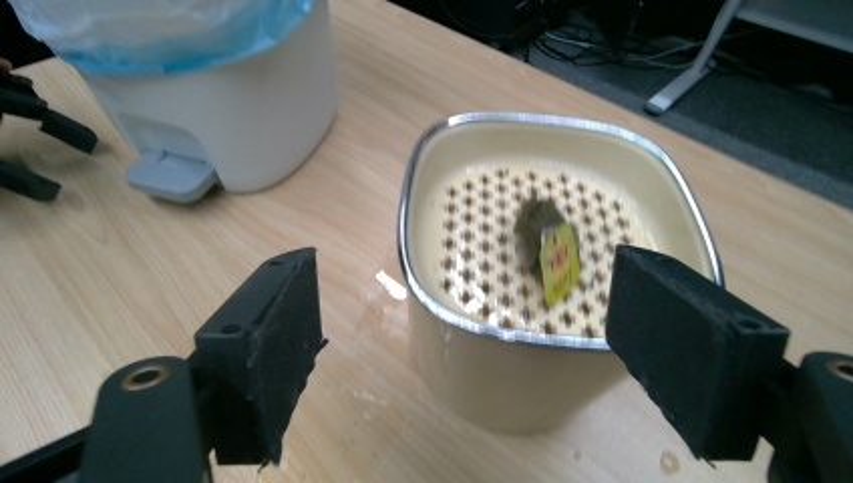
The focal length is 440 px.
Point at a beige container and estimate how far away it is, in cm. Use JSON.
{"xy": [516, 363], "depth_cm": 17.8}
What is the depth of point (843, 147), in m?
1.531
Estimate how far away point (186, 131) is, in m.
0.333
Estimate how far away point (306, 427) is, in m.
0.263
